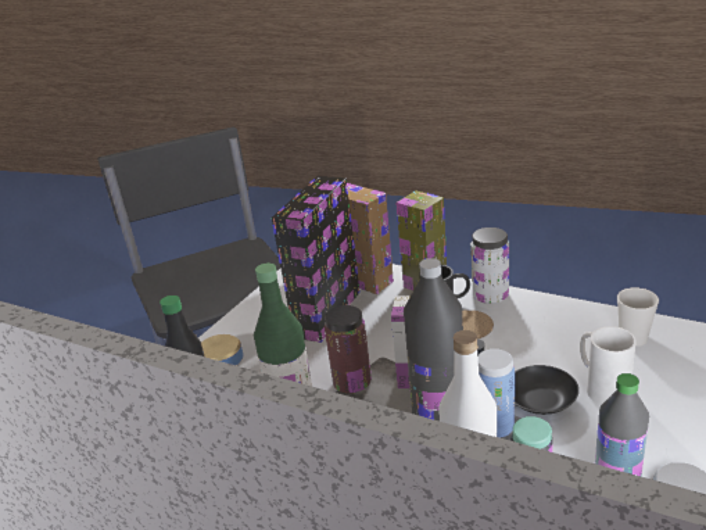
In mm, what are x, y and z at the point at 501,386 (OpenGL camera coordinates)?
(227, -186, -1109)

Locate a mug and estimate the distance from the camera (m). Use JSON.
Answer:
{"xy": [606, 361], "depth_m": 1.161}

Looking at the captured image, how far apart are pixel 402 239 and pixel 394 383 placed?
1.126 feet

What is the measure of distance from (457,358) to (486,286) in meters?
0.59

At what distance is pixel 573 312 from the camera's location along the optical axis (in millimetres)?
1447

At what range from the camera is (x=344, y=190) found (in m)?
1.47

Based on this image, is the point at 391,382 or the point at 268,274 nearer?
the point at 268,274

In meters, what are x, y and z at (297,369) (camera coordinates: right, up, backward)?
(-0.086, -0.165, -1.172)

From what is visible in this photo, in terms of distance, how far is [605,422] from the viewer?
984 mm

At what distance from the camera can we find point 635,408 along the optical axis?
0.96m

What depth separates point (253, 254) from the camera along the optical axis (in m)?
2.46

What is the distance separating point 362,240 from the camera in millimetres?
1536

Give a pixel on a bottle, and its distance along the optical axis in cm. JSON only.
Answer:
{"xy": [430, 339], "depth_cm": 106.9}

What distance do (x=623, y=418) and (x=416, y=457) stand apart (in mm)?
664

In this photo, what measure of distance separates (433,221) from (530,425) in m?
0.56

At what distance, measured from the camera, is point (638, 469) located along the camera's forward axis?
101.0cm

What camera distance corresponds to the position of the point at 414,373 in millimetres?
1123

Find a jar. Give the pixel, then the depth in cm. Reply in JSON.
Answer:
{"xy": [347, 348], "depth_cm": 125.3}
